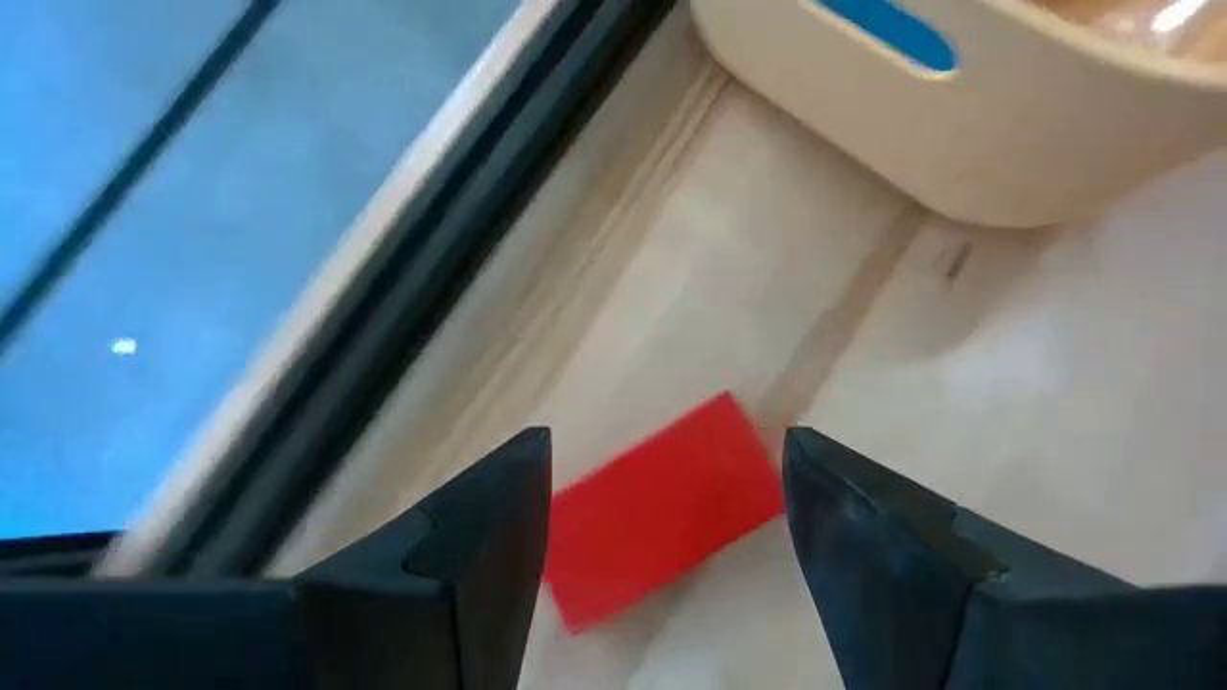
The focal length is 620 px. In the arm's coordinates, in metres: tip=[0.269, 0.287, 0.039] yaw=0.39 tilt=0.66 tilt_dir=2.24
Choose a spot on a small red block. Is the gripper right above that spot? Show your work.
Small red block: at (660, 508)
Spot straight below the gripper: (695, 475)
Gap right in the picture ≈ -0.008 m
Gap up in the picture ≈ -0.007 m
Picture right, in the arm's axes = (cos(yaw), sin(yaw)) = (cos(0.39), sin(0.39)) = (0.925, 0.380)
Picture up, in the arm's axes = (-sin(yaw), cos(yaw)) = (-0.380, 0.925)
Move = gap right × picture right + gap up × picture up = -0.008 × (0.925, 0.380) + (-0.007) × (-0.380, 0.925) = (-0.005, -0.010) m
Goal = tip + move = (0.269, 0.287) + (-0.005, -0.010) = (0.264, 0.277) m
Distance to move = √((-0.005)² + (-0.010)²) = 0.011 m
Lined up (within 0.02 m)? 0.011 < 0.02, so yes
